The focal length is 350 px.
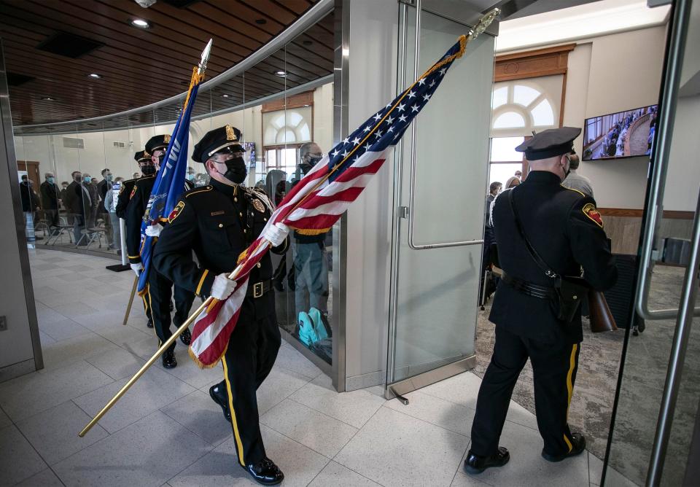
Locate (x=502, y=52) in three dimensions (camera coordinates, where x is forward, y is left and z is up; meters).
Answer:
(7.29, -3.14, 3.92)

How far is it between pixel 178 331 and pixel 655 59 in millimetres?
8380

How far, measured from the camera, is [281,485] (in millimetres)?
1711

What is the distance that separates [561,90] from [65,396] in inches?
340

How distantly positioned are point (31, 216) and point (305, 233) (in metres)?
9.65

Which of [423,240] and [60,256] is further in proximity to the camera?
[60,256]

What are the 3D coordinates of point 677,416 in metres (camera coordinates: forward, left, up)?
(0.99, -0.91, -0.48)

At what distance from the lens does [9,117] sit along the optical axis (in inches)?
98.6

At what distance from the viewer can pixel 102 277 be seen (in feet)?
18.6

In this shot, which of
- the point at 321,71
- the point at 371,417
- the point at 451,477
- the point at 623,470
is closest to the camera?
the point at 623,470

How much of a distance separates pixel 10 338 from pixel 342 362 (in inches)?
96.4

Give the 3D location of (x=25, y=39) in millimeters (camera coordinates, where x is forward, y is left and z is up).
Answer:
(3645, 3335, 2100)

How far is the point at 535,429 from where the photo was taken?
2.17 m

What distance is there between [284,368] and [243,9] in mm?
2964

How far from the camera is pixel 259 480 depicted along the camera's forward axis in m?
1.69

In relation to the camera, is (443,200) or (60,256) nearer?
(443,200)

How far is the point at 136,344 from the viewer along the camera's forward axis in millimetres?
3264

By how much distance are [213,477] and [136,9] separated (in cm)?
354

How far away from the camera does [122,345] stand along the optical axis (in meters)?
3.24

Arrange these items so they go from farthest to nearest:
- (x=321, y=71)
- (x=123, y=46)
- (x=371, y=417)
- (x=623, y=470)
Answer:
(x=123, y=46) → (x=321, y=71) → (x=371, y=417) → (x=623, y=470)

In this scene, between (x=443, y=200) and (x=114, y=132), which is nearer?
(x=443, y=200)

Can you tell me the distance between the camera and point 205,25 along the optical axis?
328 cm

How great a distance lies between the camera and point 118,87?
5.35m
